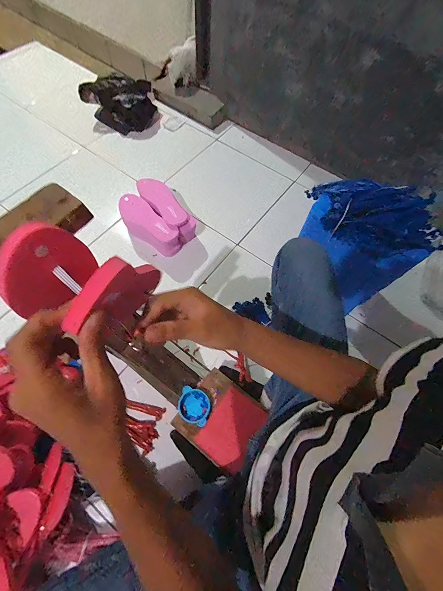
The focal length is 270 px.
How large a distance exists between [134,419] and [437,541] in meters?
0.653

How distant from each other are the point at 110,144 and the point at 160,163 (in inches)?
8.79

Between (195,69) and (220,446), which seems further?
(195,69)

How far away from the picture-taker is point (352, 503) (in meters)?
0.198

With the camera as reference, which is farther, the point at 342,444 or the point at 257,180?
the point at 257,180

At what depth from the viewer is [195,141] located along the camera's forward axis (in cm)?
118.3

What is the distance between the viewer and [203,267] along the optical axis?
2.933ft

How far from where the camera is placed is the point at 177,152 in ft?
4.027

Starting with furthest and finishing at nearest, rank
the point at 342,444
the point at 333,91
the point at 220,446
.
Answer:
the point at 333,91
the point at 220,446
the point at 342,444

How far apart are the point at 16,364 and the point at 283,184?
3.795 ft

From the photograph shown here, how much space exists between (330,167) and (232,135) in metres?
0.424

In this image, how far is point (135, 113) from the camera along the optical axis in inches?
44.48

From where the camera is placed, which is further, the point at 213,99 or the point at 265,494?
the point at 213,99

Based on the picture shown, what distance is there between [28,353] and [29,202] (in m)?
0.176

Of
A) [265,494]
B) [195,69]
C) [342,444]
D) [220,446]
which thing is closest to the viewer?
[342,444]

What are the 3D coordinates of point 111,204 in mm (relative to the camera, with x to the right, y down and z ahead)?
(-527, -436, 1301)

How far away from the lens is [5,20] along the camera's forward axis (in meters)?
1.641

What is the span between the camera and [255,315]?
79.5cm

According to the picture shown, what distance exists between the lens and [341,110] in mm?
838

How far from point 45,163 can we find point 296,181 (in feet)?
3.545

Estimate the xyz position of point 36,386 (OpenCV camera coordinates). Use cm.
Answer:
(-13.2, 6.5, 19.4)

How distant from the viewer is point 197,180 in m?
1.309

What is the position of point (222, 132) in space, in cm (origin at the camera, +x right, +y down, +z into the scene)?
(0.5, -68.5, 114.0)
